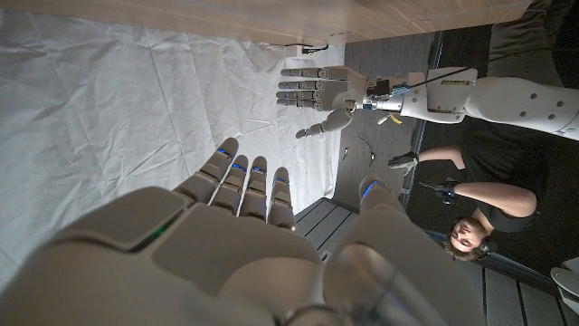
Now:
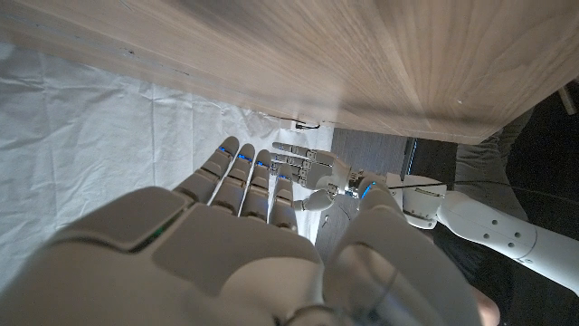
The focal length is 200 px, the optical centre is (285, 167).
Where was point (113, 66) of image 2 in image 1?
[100, 10]
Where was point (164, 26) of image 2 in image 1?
out of view
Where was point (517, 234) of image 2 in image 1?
[559, 104]
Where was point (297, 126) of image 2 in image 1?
[303, 50]
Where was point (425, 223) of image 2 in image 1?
[452, 116]
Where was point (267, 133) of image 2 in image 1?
[272, 66]
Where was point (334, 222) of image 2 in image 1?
[354, 154]
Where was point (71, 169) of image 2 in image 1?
[100, 130]
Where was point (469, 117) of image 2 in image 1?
out of view
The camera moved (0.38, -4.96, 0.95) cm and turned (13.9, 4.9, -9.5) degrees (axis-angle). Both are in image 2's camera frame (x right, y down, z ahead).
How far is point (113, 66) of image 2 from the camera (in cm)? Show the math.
Same point in image 1: (100, 10)
Lens distortion: small, but non-square pixels can throw off triangulation
Estimated depth ≈ 42.0 cm
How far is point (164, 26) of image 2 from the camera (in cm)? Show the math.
Same point in image 1: out of view, so can't triangulate
Estimated depth ≈ 18.8 cm
